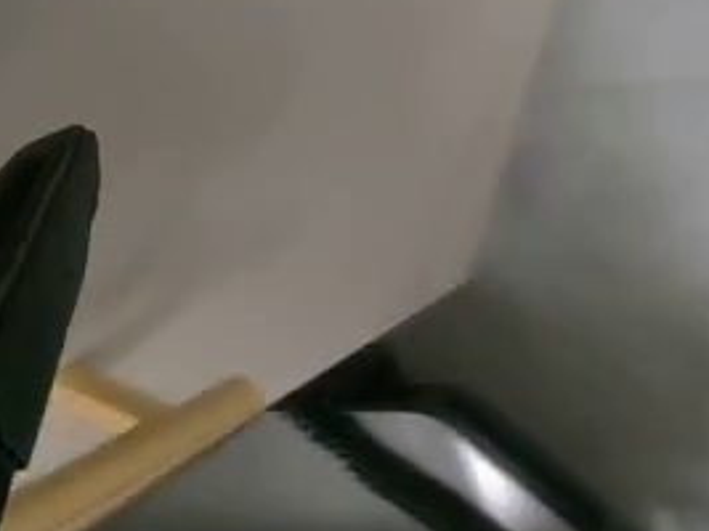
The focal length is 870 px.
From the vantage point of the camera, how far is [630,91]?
692 mm

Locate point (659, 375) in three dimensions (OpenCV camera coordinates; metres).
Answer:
(0.253, 0.090, 0.725)

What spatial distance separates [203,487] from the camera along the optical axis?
23.40 inches

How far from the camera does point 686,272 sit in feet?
2.311

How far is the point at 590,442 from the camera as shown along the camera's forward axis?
2.462ft

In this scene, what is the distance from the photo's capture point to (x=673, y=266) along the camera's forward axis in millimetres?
707

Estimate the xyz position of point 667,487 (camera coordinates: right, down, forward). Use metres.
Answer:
(0.262, 0.184, 0.740)

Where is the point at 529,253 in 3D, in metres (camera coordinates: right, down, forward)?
(0.150, -0.012, 0.740)

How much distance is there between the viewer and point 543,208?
2.398ft

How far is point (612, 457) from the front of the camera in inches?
29.42

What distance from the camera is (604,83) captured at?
697mm

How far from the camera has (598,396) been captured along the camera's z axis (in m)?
0.743
